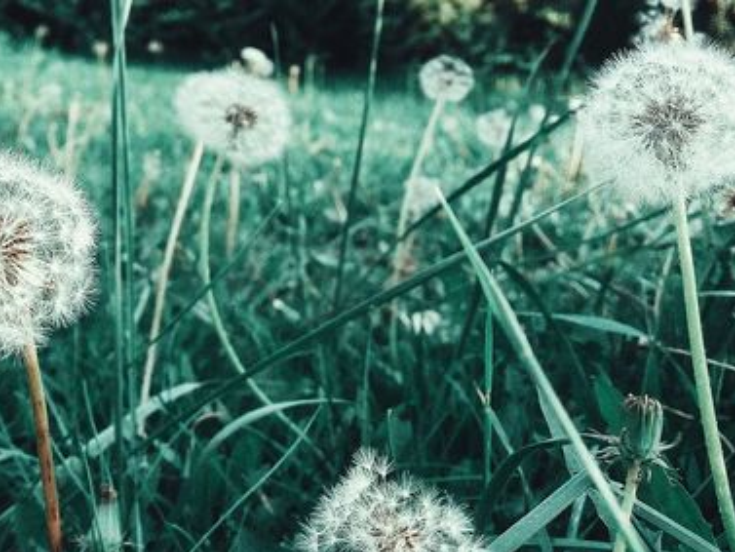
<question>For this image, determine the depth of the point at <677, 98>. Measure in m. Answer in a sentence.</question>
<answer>Relative to the camera, the point at <677, 98> sits at a depth of 0.398 meters.</answer>
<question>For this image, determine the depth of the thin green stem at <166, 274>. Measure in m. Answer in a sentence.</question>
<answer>Relative to the camera, the thin green stem at <166, 274> sits at a depth of 0.577 meters.</answer>
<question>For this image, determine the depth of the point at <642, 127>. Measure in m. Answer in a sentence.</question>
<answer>Relative to the camera, the point at <642, 127> sits at a depth of 0.399 meters.</answer>
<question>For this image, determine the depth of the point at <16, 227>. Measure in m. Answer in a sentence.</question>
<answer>Relative to the camera, the point at <16, 227> sits at a depth of 0.388 meters.</answer>
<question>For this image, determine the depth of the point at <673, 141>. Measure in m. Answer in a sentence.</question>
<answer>Relative to the camera, the point at <673, 141> sits at a depth of 0.395 meters.</answer>
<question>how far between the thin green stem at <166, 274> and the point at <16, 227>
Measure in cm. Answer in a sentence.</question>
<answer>The direct distance between the thin green stem at <166, 274> and the point at <16, 227> works out to 19.0 centimeters.</answer>
